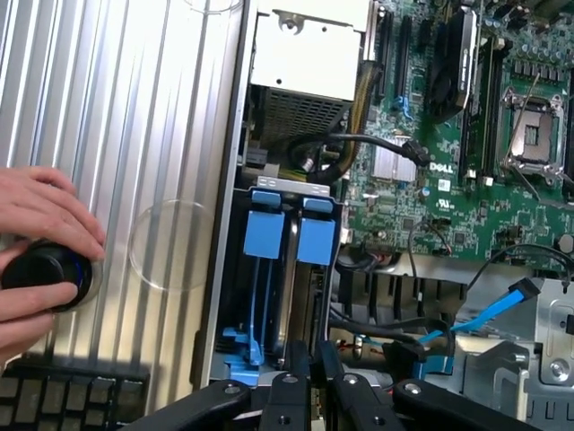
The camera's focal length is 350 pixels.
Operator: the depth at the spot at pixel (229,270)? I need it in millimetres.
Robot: 237 millimetres
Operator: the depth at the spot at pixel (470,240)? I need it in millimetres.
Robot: 371 millimetres
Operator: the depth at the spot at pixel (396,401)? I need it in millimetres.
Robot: 99 millimetres
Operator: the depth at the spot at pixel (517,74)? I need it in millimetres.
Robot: 384 millimetres
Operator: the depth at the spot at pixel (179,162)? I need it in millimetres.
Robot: 365 millimetres
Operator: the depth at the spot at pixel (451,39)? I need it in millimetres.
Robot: 322 millimetres
